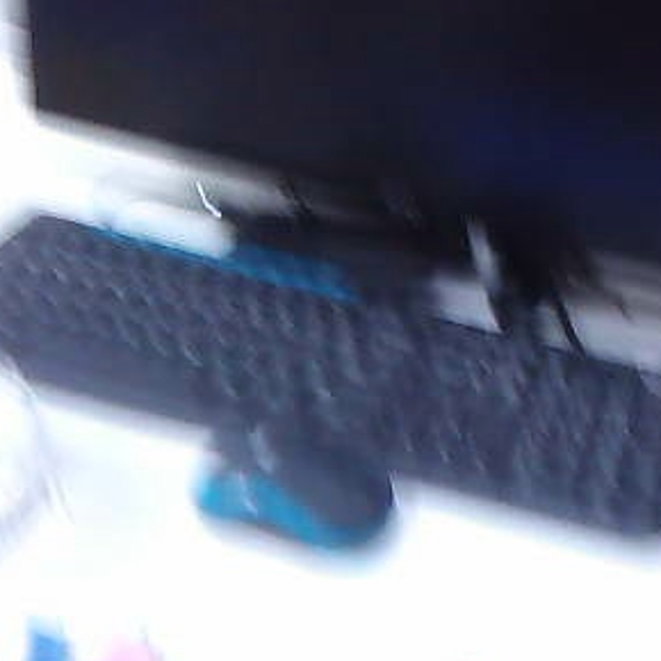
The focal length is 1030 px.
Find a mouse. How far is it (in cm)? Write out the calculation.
Location: (279, 482)
Opposite edges: (218, 462), (391, 512)
Size in the image = sqrt((391 - 218)^2 + (512 - 462)^2) = 180 px
Actual size ≈ 8.4 cm
Distance from the camera = focal length * actual size / size in the image = 1030 * 8.4 / 180 = 48.1 cm
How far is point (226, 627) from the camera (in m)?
0.44
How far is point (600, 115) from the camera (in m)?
0.54
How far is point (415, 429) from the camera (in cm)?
53.3
